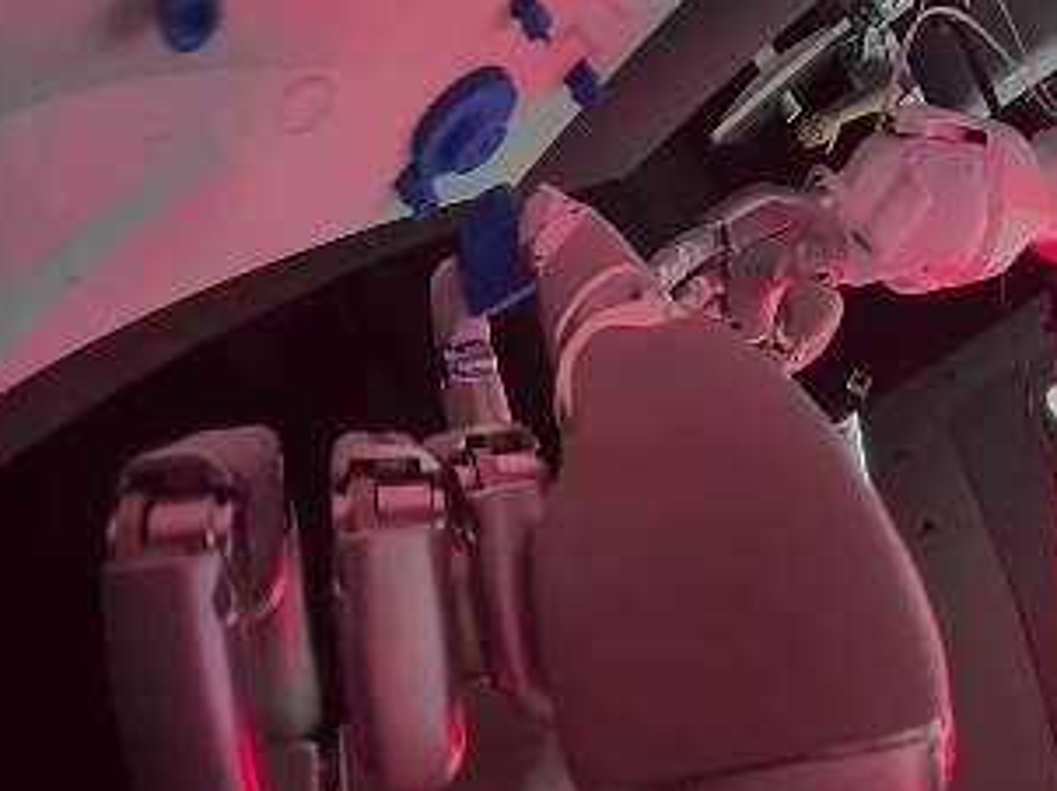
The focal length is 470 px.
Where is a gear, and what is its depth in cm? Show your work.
Pixel: (467, 127)
Endpoints: (398, 194), (512, 80)
Span in the image = sqrt((512 - 398)^2 + (194 - 80)^2) = 161 px
Actual span ≈ 7.6 cm
Depth = focal length * actual span / span in the image = 470 * 7.6 / 161 = 22.2 cm
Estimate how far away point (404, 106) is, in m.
0.19
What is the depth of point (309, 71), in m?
0.13
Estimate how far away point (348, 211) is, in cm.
22.3
